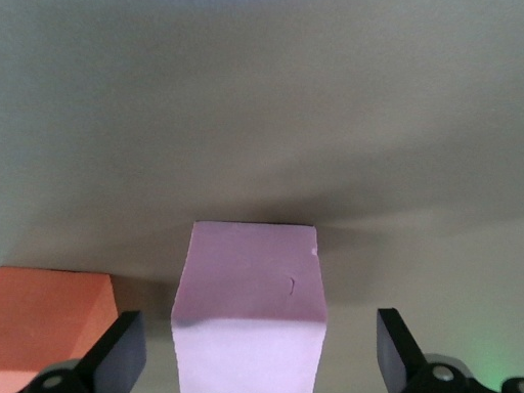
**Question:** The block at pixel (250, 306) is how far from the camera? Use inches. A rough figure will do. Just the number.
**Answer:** 6

